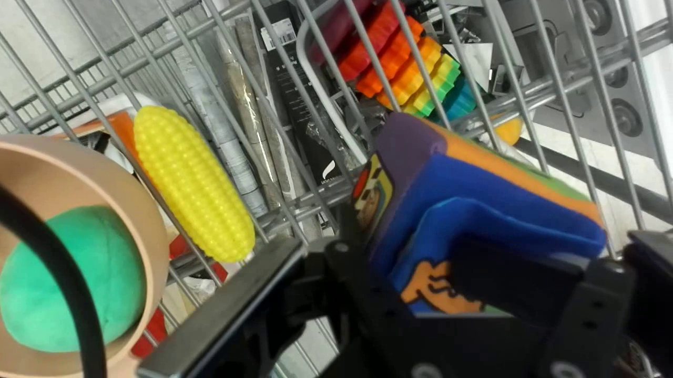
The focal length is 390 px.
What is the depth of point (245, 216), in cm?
20.4
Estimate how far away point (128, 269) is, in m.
0.18
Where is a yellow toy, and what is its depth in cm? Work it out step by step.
Pixel: (192, 184)
Edge pixels: (165, 202), (221, 164)
Size in the image = √((221 - 165)² + (202 - 164)²) = 68 px
True size ≈ 3.2 cm
Distance from the camera = focal length × true size / size in the image = 390 × 3.2 / 68 = 18.4 cm
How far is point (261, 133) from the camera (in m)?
0.75
